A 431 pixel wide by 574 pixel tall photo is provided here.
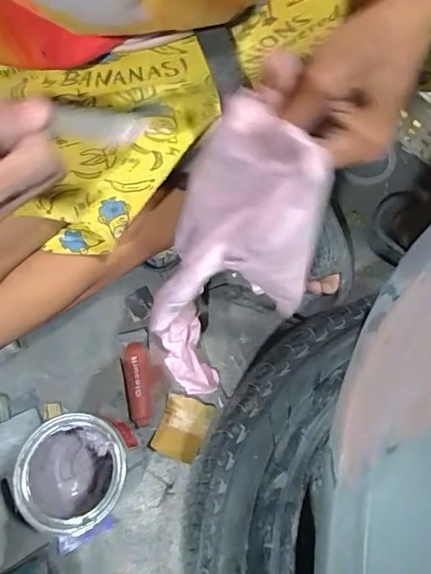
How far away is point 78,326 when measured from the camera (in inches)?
24.63

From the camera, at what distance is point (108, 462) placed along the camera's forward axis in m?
0.561

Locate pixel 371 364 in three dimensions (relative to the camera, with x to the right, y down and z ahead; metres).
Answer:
(0.142, 0.070, 0.422)

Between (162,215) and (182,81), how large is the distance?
0.165 meters

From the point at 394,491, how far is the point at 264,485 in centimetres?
13.0

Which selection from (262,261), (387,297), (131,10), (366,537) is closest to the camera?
(131,10)

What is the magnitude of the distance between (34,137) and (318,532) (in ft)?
1.398

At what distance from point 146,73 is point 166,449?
16.67 inches

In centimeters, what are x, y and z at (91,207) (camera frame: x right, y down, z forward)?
(-10.6, -6.8, 39.3)

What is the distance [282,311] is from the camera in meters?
0.476

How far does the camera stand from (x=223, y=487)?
17.34 inches

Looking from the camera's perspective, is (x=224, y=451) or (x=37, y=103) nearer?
(x=37, y=103)

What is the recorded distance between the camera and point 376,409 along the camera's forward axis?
438 millimetres

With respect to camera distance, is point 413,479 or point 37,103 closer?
point 37,103

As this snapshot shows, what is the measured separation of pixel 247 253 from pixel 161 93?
142 mm

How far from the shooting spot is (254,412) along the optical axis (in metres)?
0.454

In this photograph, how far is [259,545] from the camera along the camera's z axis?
0.430 metres

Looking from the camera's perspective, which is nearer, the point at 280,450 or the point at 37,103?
the point at 37,103

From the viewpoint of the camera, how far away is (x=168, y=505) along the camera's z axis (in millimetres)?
569

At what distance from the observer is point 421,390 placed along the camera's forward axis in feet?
1.409

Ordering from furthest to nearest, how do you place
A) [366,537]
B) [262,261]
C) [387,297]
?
[366,537], [387,297], [262,261]

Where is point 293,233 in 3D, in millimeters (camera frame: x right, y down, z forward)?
(55, -38, 317)

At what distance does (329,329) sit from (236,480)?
171 millimetres
